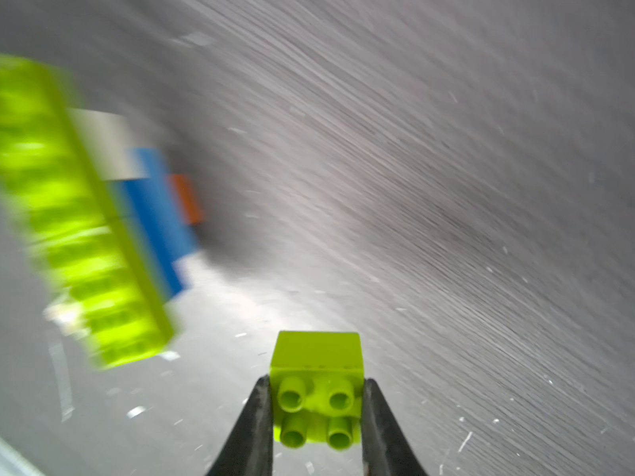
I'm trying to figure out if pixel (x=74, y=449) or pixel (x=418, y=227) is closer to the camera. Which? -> The closer one is pixel (x=418, y=227).
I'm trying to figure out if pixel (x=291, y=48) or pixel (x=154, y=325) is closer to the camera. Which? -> The closer one is pixel (x=154, y=325).
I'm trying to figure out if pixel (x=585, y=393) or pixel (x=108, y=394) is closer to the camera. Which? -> The closer one is pixel (x=585, y=393).
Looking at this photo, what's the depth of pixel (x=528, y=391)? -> Roughly 17 cm.
